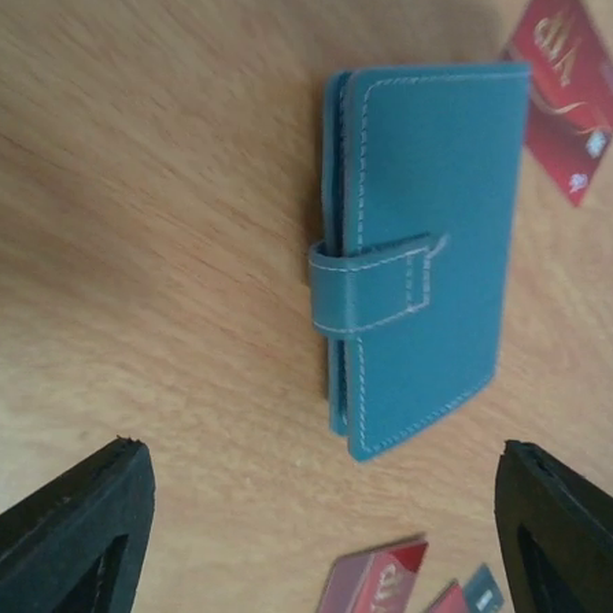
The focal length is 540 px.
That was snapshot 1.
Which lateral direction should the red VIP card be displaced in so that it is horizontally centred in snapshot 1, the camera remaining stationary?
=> left
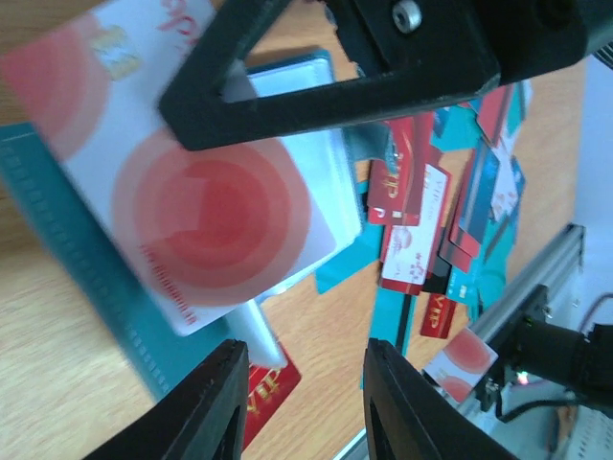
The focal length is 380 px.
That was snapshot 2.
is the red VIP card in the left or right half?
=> right
